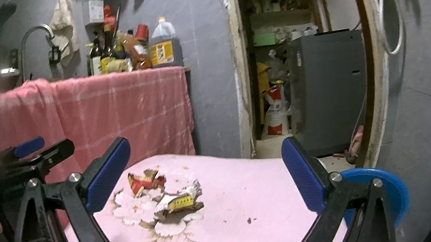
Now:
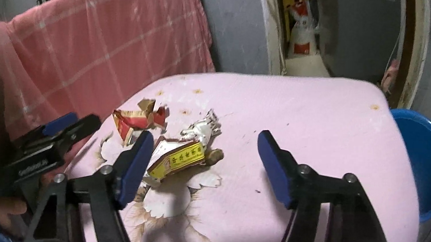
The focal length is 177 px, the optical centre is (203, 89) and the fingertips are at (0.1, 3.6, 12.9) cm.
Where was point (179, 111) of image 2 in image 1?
[173, 180]
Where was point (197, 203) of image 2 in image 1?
[190, 227]
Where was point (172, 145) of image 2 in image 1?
[172, 197]
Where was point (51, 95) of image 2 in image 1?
[77, 152]
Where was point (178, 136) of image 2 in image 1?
[175, 193]
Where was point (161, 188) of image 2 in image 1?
[166, 220]
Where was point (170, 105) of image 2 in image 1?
[167, 175]
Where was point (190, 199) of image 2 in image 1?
[186, 225]
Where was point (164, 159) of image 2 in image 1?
[167, 205]
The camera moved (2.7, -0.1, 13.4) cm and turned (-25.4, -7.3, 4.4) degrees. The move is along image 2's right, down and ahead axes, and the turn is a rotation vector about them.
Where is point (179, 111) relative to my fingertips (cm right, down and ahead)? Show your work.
Same point in image 1: (173, 180)
Lens distortion: too large to triangulate
Depth by eye ≈ 25.7 cm
Right of the camera = (x - centre x) * depth / focal length = (179 - 203) * 25.7 / 177 = -3.5 cm
Down from the camera = (y - centre y) * depth / focal length = (111 - 89) * 25.7 / 177 = 3.2 cm
Offset = (right, down, depth) - fingertips = (-3.5, 3.2, 25.7) - (0.1, 3.6, 12.9) = (-3.6, -0.4, 12.8) cm
Between the fingers? no
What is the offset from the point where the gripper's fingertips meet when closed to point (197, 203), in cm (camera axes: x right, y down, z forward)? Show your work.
Same point in image 1: (190, 227)
Lens distortion: too large to triangulate
Depth by eye ≈ 12.5 cm
Right of the camera ≈ -0.5 cm
Down from the camera ≈ 9.5 cm
Offset = (right, down, depth) - fingertips = (-0.5, 9.5, 12.5) - (0.1, 3.6, 12.9) = (-0.6, 5.9, -0.4) cm
Between the fingers? no
